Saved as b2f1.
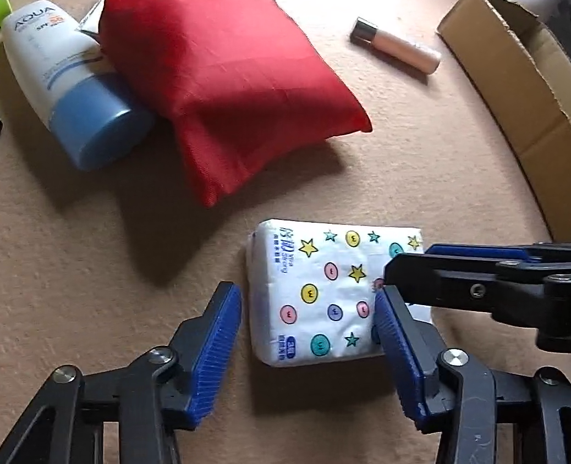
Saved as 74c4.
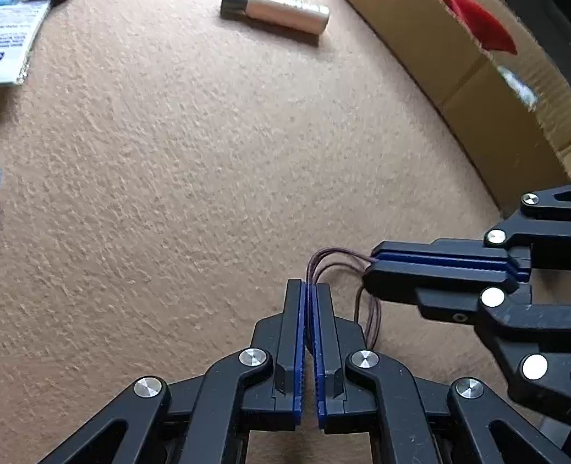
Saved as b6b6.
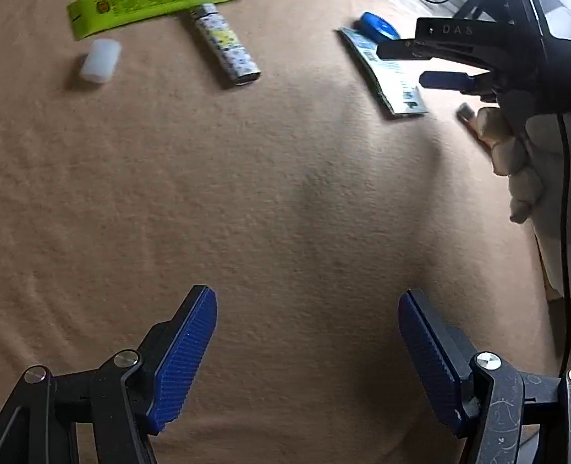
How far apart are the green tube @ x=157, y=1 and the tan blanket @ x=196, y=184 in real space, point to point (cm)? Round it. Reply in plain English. A straight line from the green tube @ x=157, y=1 to the tan blanket @ x=196, y=184 would be 15 centimeters long.
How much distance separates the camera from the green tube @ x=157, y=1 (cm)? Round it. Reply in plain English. The estimated depth of the green tube @ x=157, y=1 from the camera is 19 centimeters.
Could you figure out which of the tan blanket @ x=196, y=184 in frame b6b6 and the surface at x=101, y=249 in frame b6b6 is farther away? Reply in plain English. Measured from the camera, the farther of the tan blanket @ x=196, y=184 in frame b6b6 and the surface at x=101, y=249 in frame b6b6 is the tan blanket @ x=196, y=184 in frame b6b6.
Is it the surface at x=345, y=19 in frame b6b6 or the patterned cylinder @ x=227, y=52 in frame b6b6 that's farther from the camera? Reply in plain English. Seen from the camera, of the surface at x=345, y=19 in frame b6b6 and the patterned cylinder @ x=227, y=52 in frame b6b6 the further one is the surface at x=345, y=19 in frame b6b6.
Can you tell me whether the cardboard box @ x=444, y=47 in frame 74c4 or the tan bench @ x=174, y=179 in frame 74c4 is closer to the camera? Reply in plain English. Out of the cardboard box @ x=444, y=47 in frame 74c4 and the tan bench @ x=174, y=179 in frame 74c4, closest to the camera is the tan bench.
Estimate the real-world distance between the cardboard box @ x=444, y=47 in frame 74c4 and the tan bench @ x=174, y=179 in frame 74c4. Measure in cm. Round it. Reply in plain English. The actual distance between the cardboard box @ x=444, y=47 in frame 74c4 and the tan bench @ x=174, y=179 in frame 74c4 is close to 19 centimeters.
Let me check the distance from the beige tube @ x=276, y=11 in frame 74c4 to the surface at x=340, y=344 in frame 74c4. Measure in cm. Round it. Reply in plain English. The estimated distance from the surface at x=340, y=344 in frame 74c4 to the beige tube @ x=276, y=11 in frame 74c4 is 18 centimeters.
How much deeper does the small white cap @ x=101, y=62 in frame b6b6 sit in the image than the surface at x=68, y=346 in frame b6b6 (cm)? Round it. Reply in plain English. Behind the surface at x=68, y=346 in frame b6b6, at a greater camera distance, sits the small white cap @ x=101, y=62 in frame b6b6, by 3 centimeters.
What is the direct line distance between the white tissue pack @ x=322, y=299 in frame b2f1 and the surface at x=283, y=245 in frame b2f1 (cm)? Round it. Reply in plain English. The distance from the white tissue pack @ x=322, y=299 in frame b2f1 to the surface at x=283, y=245 in frame b2f1 is 2 centimeters.
